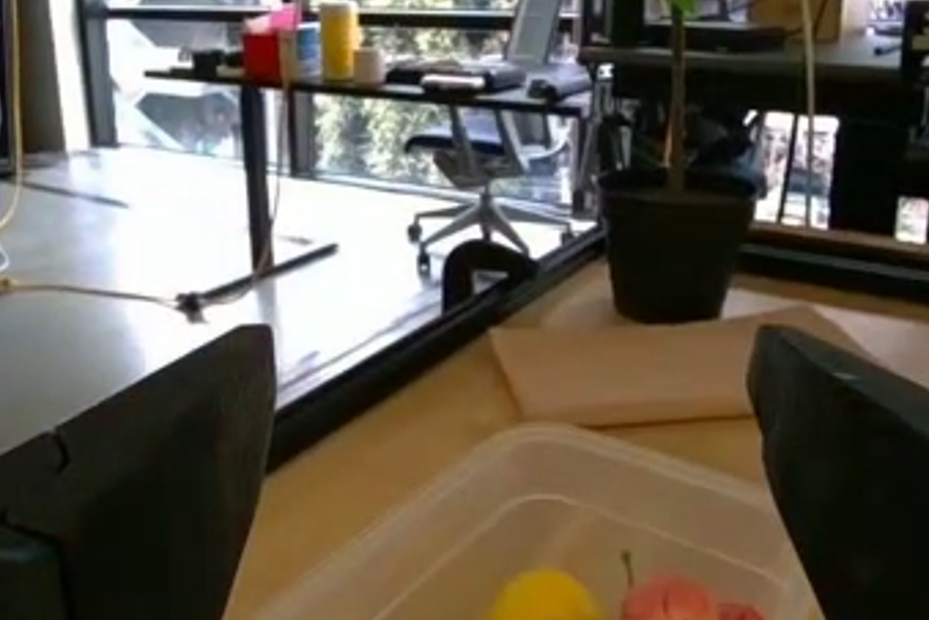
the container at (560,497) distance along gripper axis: 7.1 in
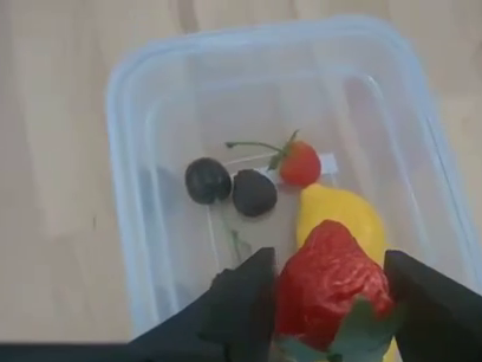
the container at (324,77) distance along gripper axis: 6.6 in
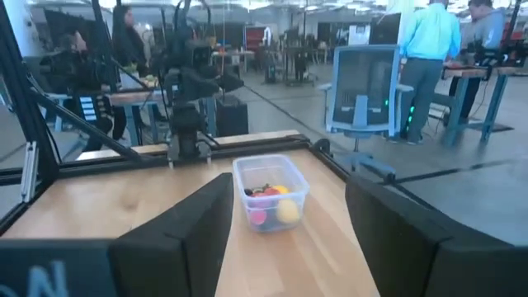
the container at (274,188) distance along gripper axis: 15.4 in
